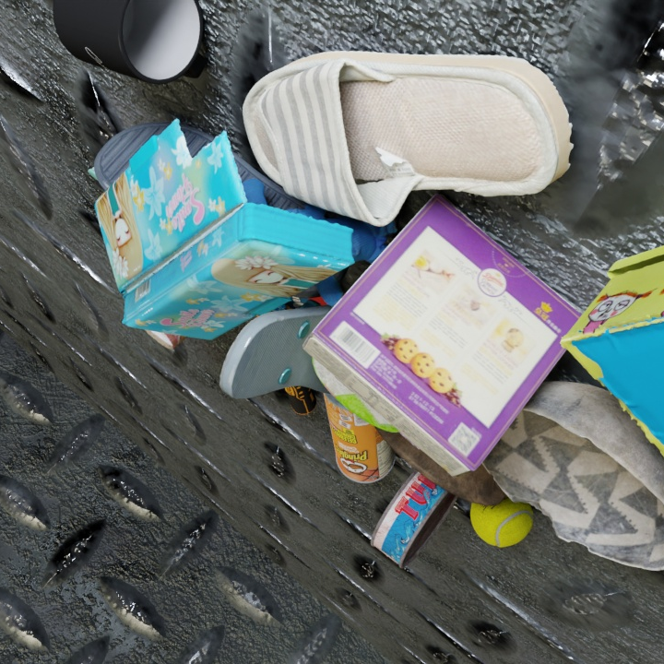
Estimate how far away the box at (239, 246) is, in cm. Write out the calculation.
Edge pixels: (100, 230), (352, 230)
Real span across the view ≈ 19.7 cm
Span in the image = 352 − 100 = 252 px
Focal length ≈ 850 px
Depth = focal length × real span ÷ span in the image = 850 × 19.7 ÷ 252 = 66.4 cm
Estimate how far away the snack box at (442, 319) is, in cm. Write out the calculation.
Edge pixels: (361, 274), (523, 409)
Real span across the view ≈ 14.8 cm
Span in the image = √((523 − 361)² + (409 − 274)²) = 211 px
Depth = focal length × real span ÷ span in the image = 850 × 14.8 ÷ 211 = 59.6 cm
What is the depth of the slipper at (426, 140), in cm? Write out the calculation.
Edge pixels: (246, 133), (572, 144)
Real span across the view ≈ 21.5 cm
Span in the image = √((572 − 246)² + (144 − 133)²) = 326 px
Depth = focal length × real span ÷ span in the image = 850 × 21.5 ÷ 326 = 56.1 cm
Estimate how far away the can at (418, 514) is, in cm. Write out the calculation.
Edge pixels: (435, 484), (384, 554)
Real span across the view ≈ 10.2 cm
Span in the image = √((435 − 384)² + (554 − 484)²) = 87 px
Depth = focal length × real span ÷ span in the image = 850 × 10.2 ÷ 87 = 99.7 cm
